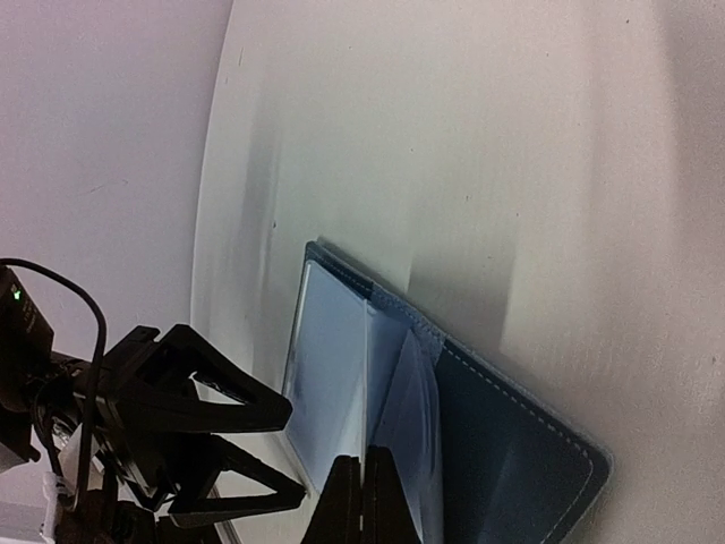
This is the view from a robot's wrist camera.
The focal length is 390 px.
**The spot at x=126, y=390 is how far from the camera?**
5.7 in.

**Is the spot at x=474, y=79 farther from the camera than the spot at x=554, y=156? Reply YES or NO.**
YES.

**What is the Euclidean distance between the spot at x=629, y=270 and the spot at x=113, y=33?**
26.3 in.

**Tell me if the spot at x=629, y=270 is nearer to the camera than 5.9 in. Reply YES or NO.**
YES.

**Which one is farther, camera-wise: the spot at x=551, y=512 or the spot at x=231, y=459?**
The spot at x=231, y=459.

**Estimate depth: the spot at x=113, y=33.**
17.2 in.

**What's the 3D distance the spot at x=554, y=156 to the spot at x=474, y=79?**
1.6 in.

